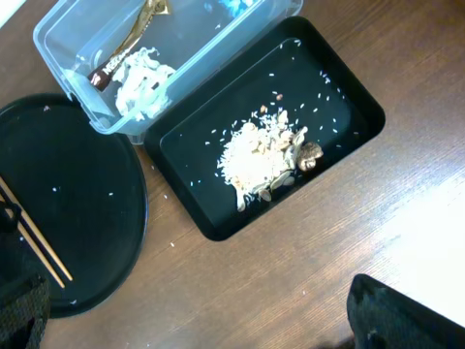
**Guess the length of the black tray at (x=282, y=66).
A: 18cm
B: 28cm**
B

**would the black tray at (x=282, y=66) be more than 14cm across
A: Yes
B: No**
A

